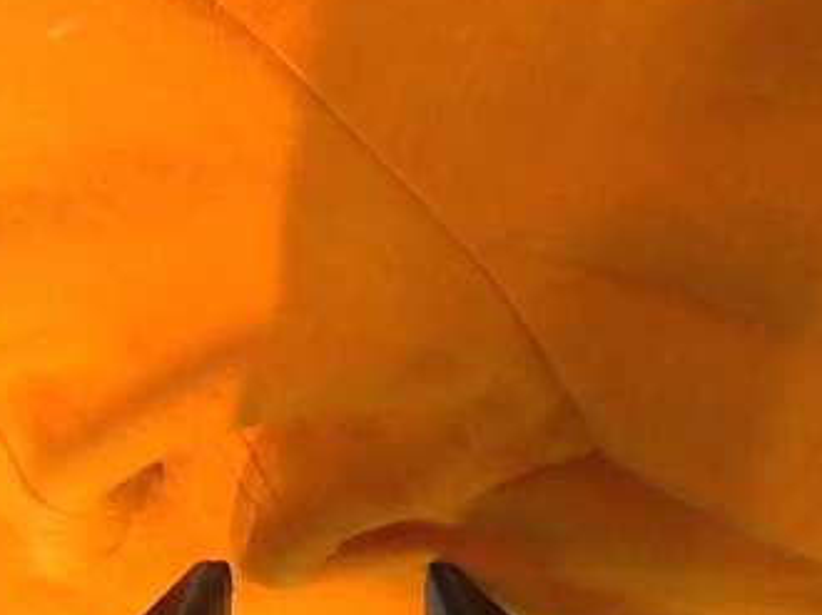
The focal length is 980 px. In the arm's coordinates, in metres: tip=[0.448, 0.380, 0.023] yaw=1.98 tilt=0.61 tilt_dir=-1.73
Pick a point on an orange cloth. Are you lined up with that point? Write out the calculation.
Orange cloth: at (611, 230)
Where the gripper would land if lowered straight down: (334, 570)
Error right in the picture: about 0.036 m
Error up in the picture: about 0.060 m
Picture right, in the arm's axes = (cos(yaw), sin(yaw)) = (cos(1.98), sin(1.98)) = (-0.398, 0.917)
Picture up, in the arm's axes = (-sin(yaw), cos(yaw)) = (-0.917, -0.398)
Move = error right * picture right + error up * picture up = 0.036 * (-0.398, 0.917) + 0.060 * (-0.917, -0.398) = (-0.069, 0.009) m
Goal = tip + move = (0.448, 0.380) + (-0.069, 0.009) = (0.379, 0.389) m
Distance to move = sqrt((-0.069)^2 + 0.009^2) = 0.070 m
Lined up (within 0.02 m)? 0.070 >= 0.02, so no
